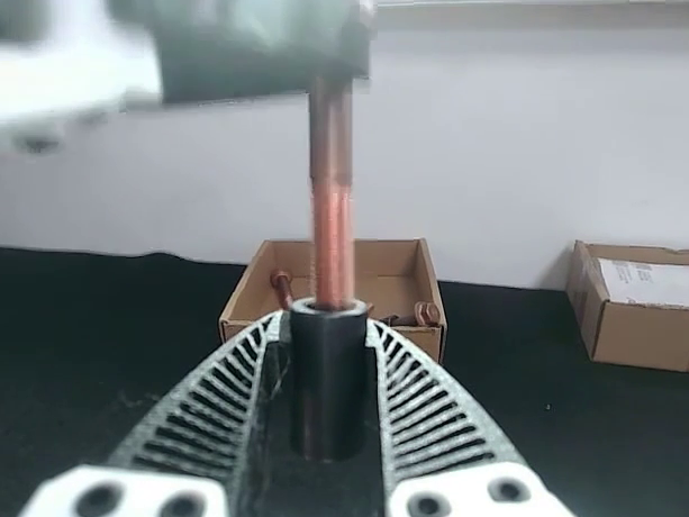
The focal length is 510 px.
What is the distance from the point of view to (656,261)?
0.436 metres

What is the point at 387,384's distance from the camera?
10.6 centimetres

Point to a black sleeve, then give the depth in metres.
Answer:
[328,380], 0.121 metres

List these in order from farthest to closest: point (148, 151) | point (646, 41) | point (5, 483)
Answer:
point (148, 151), point (646, 41), point (5, 483)

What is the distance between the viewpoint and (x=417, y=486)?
80mm

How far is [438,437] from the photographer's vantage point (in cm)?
9.2

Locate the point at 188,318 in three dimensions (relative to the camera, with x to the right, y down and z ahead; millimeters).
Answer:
(-141, 54, 460)

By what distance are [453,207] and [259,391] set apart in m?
0.387

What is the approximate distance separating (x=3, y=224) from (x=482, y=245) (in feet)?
1.703

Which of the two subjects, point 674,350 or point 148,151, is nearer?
point 674,350

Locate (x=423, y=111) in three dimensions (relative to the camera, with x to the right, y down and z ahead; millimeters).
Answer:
(68, -126, 438)

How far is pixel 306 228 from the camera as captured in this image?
0.500 metres

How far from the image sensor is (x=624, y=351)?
14.44 inches

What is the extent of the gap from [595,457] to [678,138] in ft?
0.859

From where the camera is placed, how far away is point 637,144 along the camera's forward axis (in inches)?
16.24

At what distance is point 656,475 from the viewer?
283mm

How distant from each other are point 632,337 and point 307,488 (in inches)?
9.64

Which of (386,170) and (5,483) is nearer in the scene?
(5,483)
